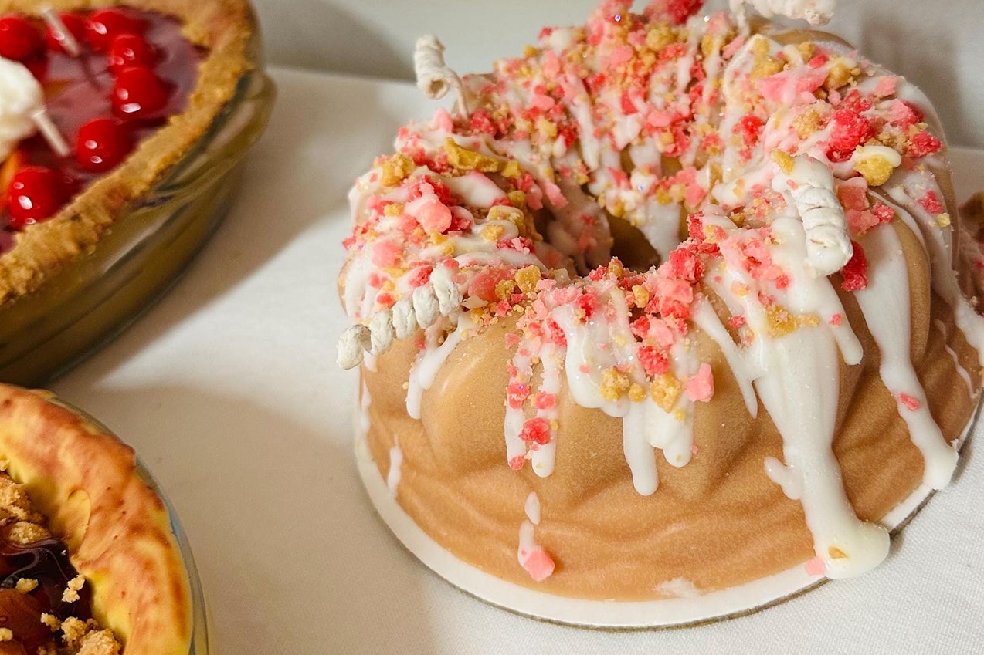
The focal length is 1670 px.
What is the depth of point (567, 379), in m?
0.507
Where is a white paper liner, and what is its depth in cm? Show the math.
Location: (594, 609)
Opposite edges: (393, 533), (884, 565)
Apparent size = sqrt((884 - 393)^2 + (565 - 533)^2) = 492 px
Real size: about 15.7 cm
Depth = focal length * real size / apparent size = 1670 * 15.7 / 492 = 53.3 cm
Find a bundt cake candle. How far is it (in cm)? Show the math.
Location: (667, 308)
Opposite edges: (364, 464), (947, 172)
Apparent size = sqrt((947 - 364)^2 + (464 - 172)^2) = 652 px
Real size: about 20.7 cm
Depth = focal length * real size / apparent size = 1670 * 20.7 / 652 = 53.0 cm
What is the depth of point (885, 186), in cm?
53.0
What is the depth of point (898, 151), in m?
0.534
